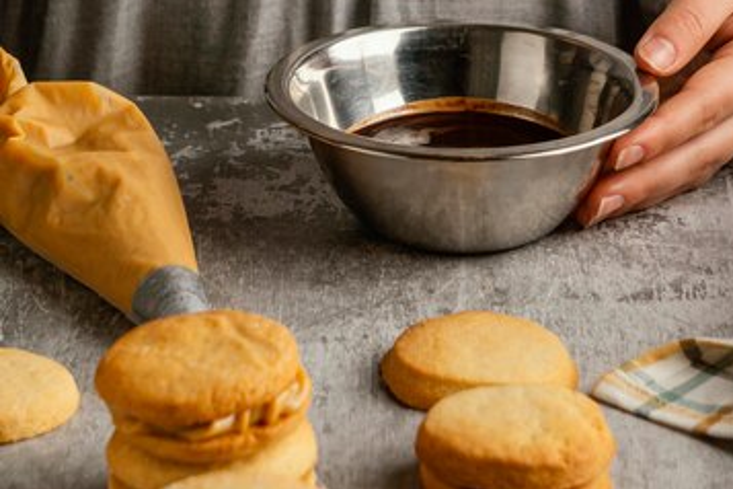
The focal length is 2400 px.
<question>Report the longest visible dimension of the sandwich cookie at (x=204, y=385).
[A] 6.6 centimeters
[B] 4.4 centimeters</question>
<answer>A</answer>
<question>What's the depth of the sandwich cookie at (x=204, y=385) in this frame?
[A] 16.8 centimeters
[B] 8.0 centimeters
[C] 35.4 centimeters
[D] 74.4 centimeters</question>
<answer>D</answer>
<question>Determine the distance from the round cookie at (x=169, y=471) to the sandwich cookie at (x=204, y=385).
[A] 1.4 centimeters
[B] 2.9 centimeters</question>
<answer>B</answer>
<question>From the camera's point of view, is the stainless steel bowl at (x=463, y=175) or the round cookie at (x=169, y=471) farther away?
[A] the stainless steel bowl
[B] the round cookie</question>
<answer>A</answer>
